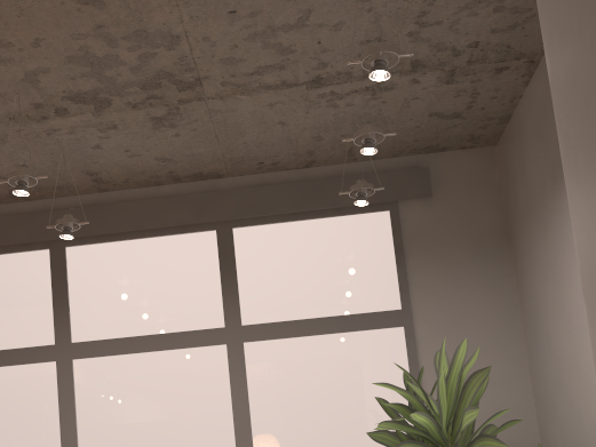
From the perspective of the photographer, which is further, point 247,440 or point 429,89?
point 247,440

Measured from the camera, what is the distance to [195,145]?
5.48m

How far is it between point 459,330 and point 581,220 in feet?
13.3

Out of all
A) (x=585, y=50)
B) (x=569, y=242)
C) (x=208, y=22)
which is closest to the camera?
(x=585, y=50)

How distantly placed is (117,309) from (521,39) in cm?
272

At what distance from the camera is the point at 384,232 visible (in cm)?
598

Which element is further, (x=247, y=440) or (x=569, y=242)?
(x=247, y=440)

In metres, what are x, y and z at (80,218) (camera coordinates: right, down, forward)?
(-1.31, -0.03, 6.00)

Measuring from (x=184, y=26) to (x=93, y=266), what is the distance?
7.44 feet

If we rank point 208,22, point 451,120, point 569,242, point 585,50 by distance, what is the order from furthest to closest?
point 451,120, point 569,242, point 208,22, point 585,50

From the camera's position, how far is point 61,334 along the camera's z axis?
5.86 meters

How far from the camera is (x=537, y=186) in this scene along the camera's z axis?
522cm

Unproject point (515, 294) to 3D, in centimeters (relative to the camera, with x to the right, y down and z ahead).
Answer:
(122, 41, 588)

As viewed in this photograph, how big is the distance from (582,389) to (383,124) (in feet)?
5.67

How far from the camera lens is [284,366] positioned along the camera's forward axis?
19.0 ft

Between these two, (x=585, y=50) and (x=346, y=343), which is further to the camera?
(x=346, y=343)

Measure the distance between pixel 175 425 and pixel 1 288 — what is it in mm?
1354

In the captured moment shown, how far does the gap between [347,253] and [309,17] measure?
80.9 inches

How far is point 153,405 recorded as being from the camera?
227 inches

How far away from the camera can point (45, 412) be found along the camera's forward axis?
576cm

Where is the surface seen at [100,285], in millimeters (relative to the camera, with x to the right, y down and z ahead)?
(-1180, 366, 5939)

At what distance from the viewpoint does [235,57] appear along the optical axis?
445 cm

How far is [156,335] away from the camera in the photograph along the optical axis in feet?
19.2
